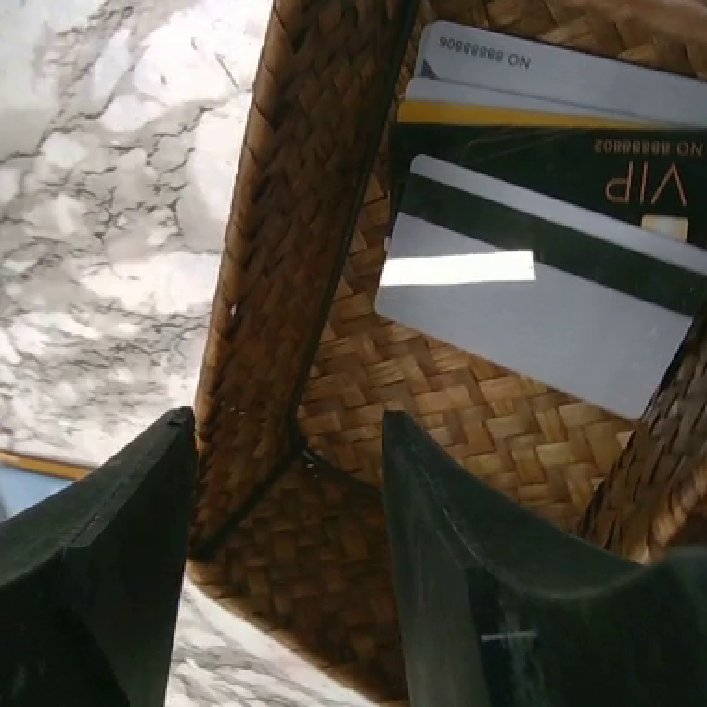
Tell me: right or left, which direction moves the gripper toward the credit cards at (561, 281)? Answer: right
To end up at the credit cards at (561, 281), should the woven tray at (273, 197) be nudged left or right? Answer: right
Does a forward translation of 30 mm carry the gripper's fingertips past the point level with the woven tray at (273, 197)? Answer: no
